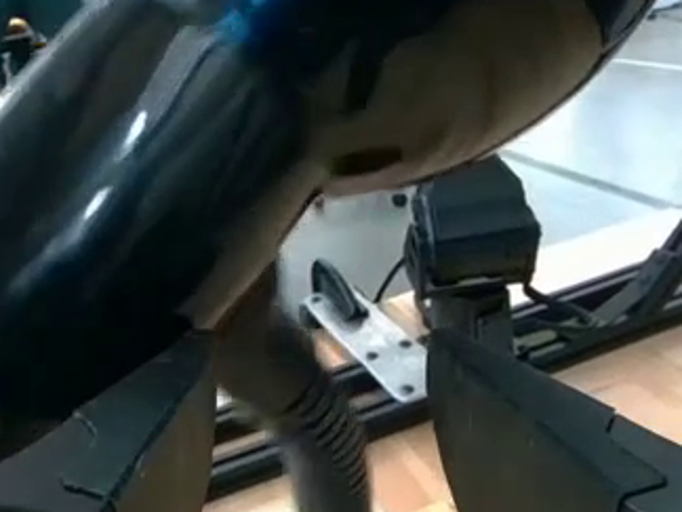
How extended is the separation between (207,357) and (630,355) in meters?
0.52

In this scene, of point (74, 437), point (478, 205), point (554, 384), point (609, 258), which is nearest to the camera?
point (74, 437)

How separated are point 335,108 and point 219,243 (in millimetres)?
29

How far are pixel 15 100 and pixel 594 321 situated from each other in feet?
1.69

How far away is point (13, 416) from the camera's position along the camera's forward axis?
97 mm

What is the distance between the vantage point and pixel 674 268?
55.1 cm

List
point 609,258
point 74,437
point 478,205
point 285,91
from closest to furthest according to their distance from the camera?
point 74,437, point 285,91, point 478,205, point 609,258

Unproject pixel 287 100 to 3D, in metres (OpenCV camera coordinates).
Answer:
(-0.009, -0.025, 0.108)

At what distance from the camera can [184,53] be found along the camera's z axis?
4.05 inches

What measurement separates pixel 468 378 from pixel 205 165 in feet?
0.16

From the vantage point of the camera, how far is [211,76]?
10.3 cm

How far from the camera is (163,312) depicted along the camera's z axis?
0.10 metres

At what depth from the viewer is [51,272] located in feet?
0.32

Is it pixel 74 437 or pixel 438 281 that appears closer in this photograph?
pixel 74 437

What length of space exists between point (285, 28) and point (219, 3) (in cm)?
1.1

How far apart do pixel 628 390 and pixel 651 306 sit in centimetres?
7.9

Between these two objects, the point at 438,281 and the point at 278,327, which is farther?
the point at 438,281

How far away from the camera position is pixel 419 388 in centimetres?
50.1

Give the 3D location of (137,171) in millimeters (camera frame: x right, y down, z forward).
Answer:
(-31, -13, 101)

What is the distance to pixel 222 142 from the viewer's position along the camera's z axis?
0.341ft

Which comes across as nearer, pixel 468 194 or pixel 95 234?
pixel 95 234

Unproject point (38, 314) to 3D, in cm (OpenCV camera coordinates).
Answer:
(-4.5, 0.9, 9.6)

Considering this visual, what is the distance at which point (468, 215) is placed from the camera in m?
0.47
